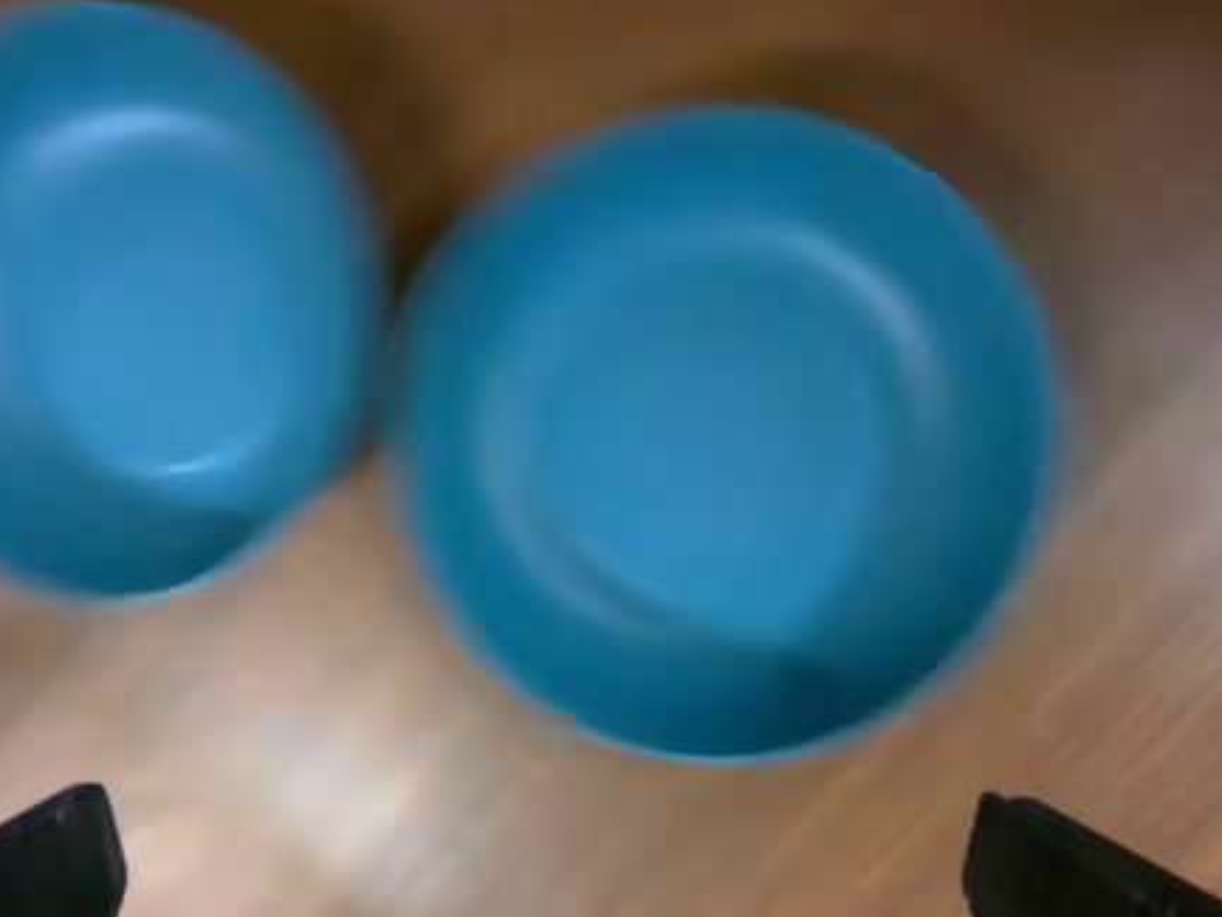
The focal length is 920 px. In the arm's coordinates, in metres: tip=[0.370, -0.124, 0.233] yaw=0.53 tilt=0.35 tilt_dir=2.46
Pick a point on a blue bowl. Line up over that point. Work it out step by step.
Blue bowl: at (729, 418)
Going straight down, the gripper lands at: (658, 528)
Offset right in the picture ~ 0.025 m
Offset up in the picture ~ 0.040 m
Picture right, in the arm's axes = (cos(yaw), sin(yaw)) = (cos(0.53), sin(0.53)) = (0.863, 0.506)
Picture up, in the arm's axes = (-sin(yaw), cos(yaw)) = (-0.506, 0.863)
Move = offset right * picture right + offset up * picture up = 0.025 * (0.863, 0.506) + 0.040 * (-0.506, 0.863) = (0.001, 0.047) m
Goal = tip + move = (0.370, -0.124) + (0.001, 0.047) = (0.371, -0.077) m
Distance to move = sqrt(0.001**2 + 0.047**2) = 0.047 m
Lined up before the move (within 0.02 m)? 0.047 >= 0.02, so no
